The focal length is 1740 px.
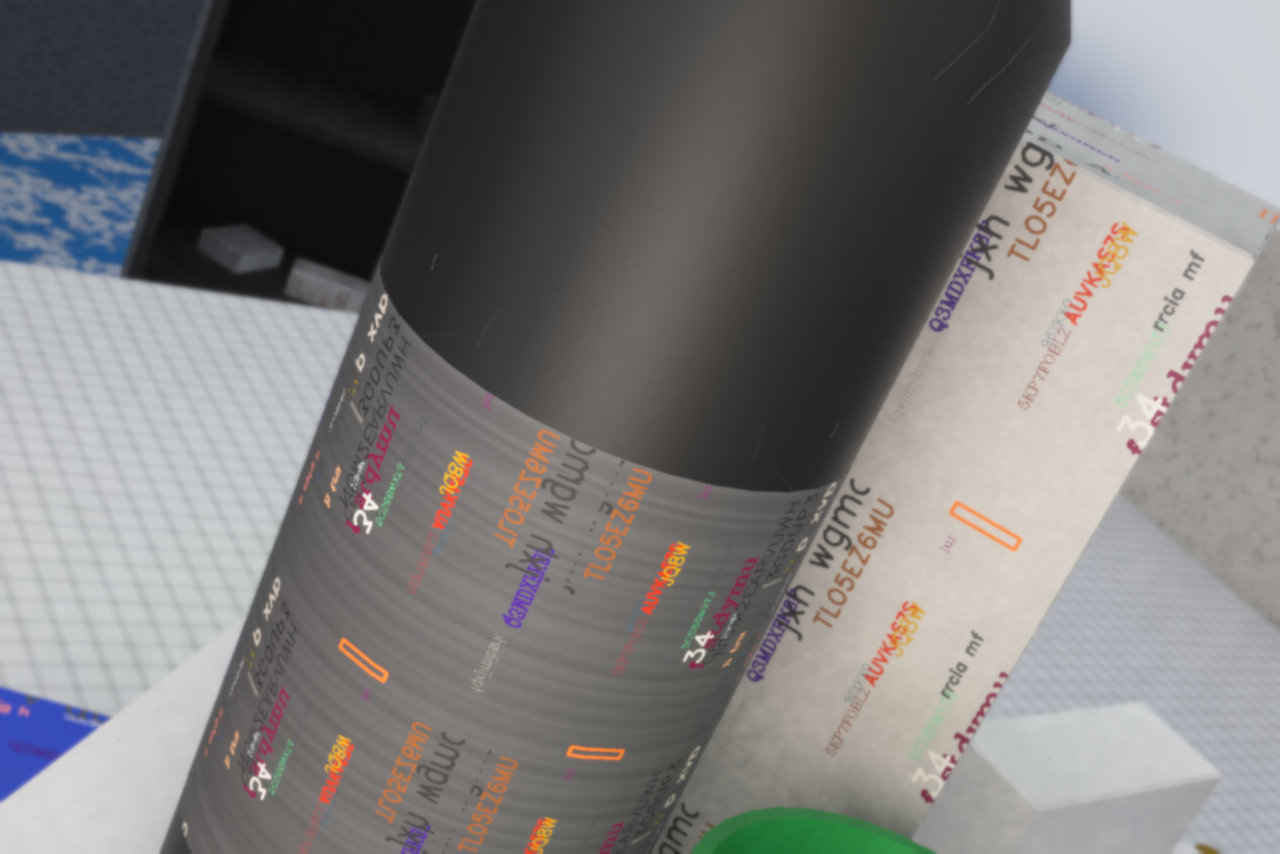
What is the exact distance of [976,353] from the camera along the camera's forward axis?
33.3 centimetres

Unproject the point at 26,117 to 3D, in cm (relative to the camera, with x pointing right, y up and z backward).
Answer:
(-133.3, 67.3, -378.2)

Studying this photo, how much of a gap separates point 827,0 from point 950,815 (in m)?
0.283

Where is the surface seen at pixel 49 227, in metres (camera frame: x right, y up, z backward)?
(-1.168, 0.395, -3.443)

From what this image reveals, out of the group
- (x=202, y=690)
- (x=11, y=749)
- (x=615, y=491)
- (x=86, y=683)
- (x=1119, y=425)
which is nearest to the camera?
(x=615, y=491)

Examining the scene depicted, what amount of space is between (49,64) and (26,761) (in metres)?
3.365

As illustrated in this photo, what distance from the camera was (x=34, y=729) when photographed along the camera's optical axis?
698mm

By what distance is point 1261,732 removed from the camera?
51.98 inches

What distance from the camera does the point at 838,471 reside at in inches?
11.19

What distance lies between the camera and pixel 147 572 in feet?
3.039

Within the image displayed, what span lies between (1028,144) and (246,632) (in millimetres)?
168

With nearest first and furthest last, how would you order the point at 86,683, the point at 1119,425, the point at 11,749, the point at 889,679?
the point at 1119,425, the point at 889,679, the point at 11,749, the point at 86,683

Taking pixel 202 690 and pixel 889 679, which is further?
pixel 202 690

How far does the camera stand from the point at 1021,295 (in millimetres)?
327

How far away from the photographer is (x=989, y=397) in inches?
13.14

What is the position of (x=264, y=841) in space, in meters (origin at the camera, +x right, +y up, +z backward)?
(-0.065, -0.072, -0.302)

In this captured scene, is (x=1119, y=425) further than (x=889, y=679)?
No

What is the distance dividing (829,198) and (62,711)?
0.558 metres

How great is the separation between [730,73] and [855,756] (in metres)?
0.175

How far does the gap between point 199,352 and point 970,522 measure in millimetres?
906

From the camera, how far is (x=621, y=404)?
25.7 cm

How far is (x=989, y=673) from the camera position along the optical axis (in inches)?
13.64

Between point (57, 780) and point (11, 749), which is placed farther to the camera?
point (11, 749)
